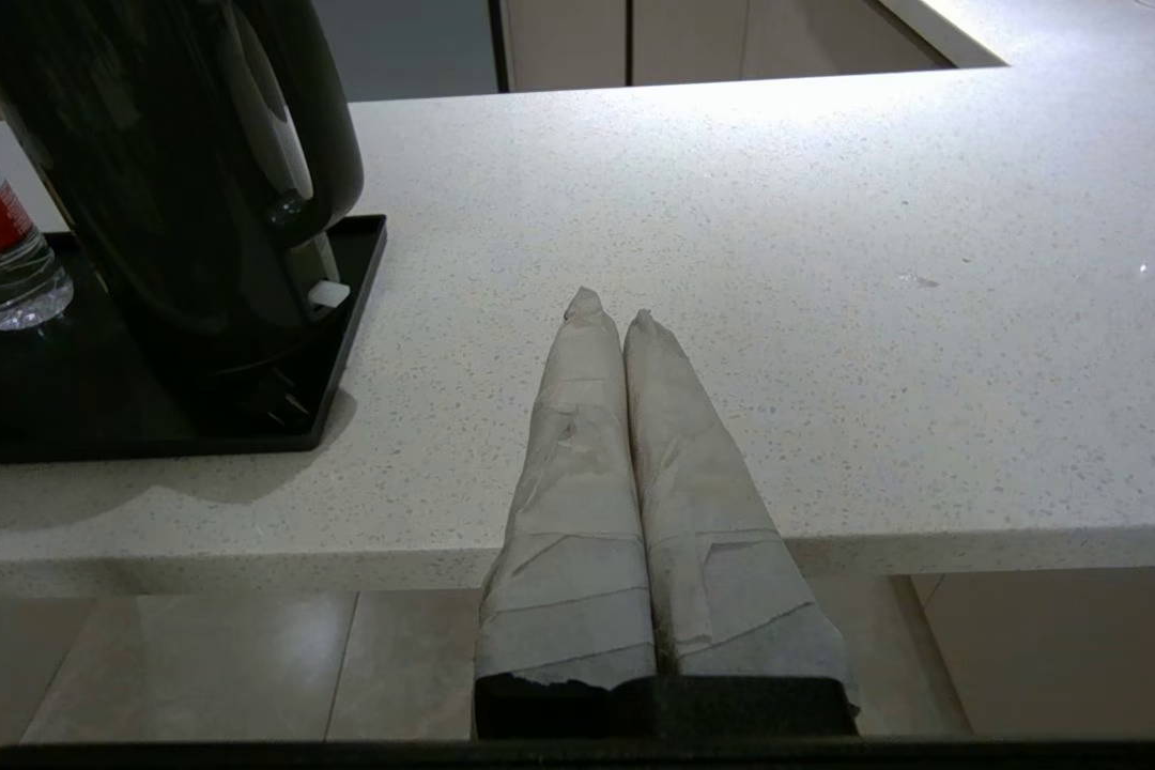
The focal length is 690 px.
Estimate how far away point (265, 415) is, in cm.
39.9
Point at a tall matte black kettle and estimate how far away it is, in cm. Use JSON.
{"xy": [160, 94], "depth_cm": 31.0}
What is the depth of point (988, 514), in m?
0.34
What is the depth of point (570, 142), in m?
0.63
